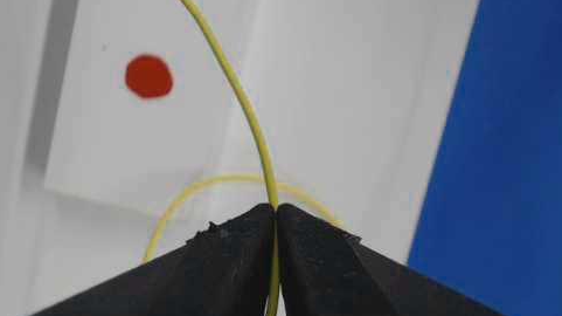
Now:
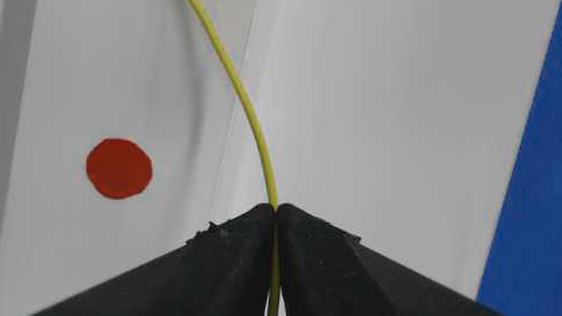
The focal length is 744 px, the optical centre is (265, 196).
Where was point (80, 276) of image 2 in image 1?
[147, 3]
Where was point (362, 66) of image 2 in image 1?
out of view
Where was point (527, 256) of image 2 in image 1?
[502, 32]
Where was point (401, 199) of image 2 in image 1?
out of view
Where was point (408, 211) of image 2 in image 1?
out of view
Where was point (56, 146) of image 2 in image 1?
out of view
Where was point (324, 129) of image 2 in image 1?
out of view
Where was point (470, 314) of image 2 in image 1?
on the gripper
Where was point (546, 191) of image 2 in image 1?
out of view
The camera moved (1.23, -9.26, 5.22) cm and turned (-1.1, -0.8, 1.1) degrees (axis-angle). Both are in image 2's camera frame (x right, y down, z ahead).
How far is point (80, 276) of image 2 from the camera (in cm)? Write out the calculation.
Same point in image 1: (147, 3)
Lens distortion: small
With the camera's turn undone = (147, 3) rotated by (1.1, 0.8, -1.1) degrees = (153, -10)
Parallax in y = -10 - 276 = -286 px
Pixels from centre = -10 - 196 = -206 px
Depth = (focal length * move down - pixels from centre * move ahead) / parallax = (744 * (-9.26) - (-206) * 5.22) / (-286) = (-6889.44 - (-1075.32)) / (-286) = -5814.12 / (-286) = 20.3 cm
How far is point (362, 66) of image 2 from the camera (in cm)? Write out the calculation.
Same point in image 1: out of view, so can't triangulate
Depth ~ 22.2 cm
